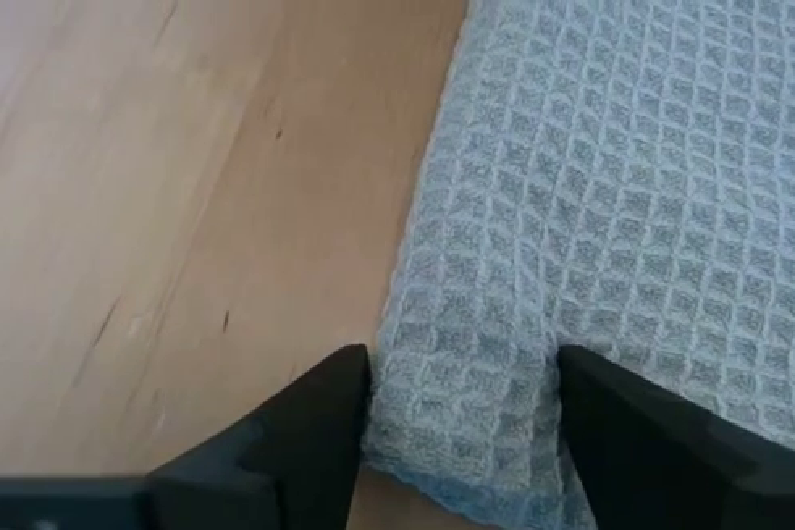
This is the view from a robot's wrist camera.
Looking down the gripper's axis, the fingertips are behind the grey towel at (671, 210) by 0.8 inches.
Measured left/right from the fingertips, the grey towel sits 1.9 inches right.
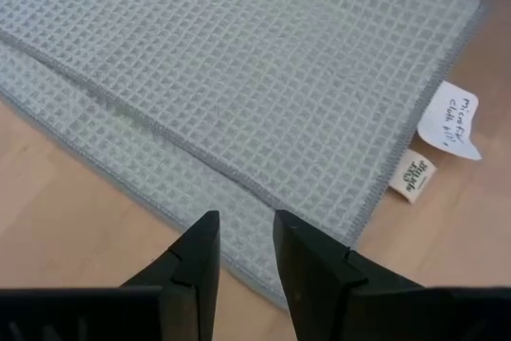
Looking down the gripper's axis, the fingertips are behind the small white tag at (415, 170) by 2.6 inches.
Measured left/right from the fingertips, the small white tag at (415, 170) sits 4.1 inches right.
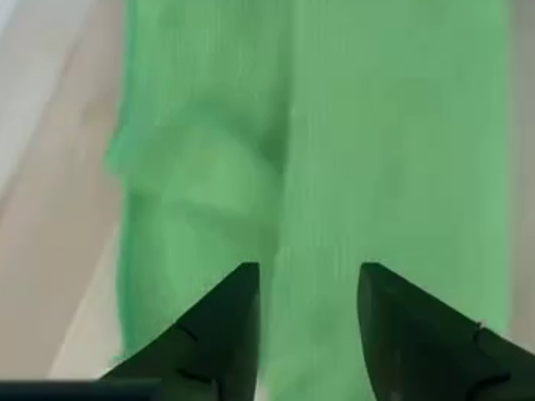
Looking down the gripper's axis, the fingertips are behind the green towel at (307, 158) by 2.7 inches.
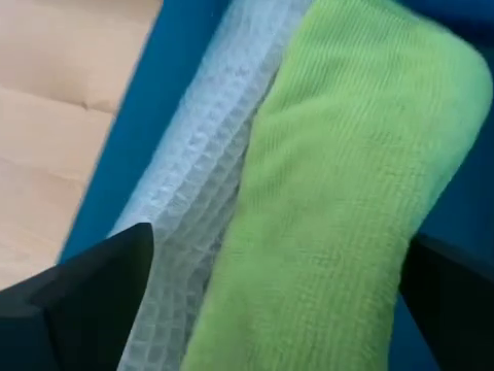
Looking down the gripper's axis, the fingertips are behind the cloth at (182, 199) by 0.7 inches.
